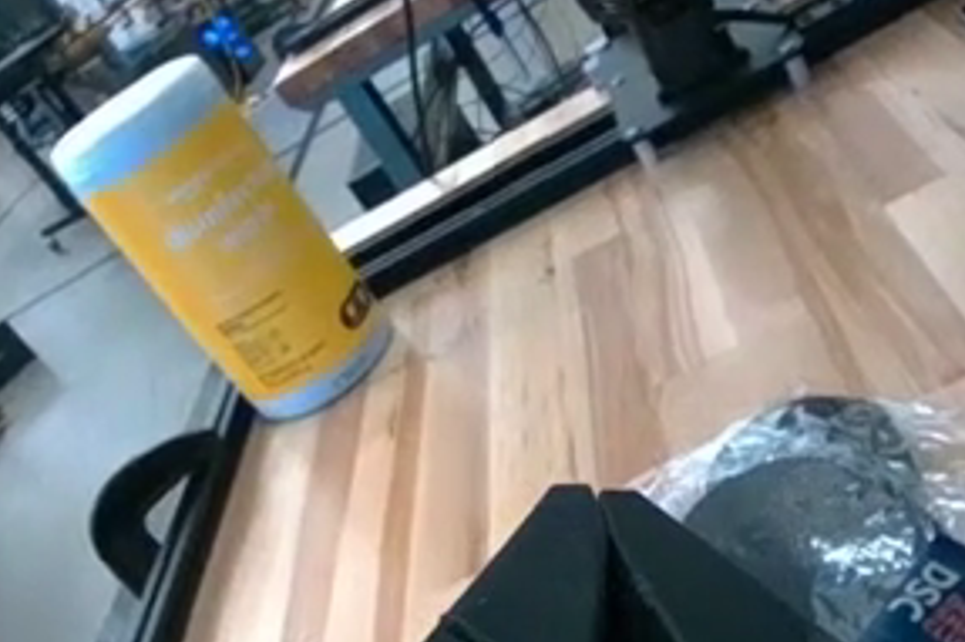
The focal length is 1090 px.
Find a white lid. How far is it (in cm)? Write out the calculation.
Pixel: (146, 119)
Edges: (62, 174), (210, 75)
Span in the image = √((210 - 62)² + (174 - 75)²) = 178 px
Physical span ≈ 10.2 cm
Distance from the camera = focal length · physical span / span in the image = 1090 · 10.2 / 178 = 62.5 cm
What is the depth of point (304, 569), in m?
0.56
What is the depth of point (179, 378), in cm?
374.9
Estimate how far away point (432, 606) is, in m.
0.48
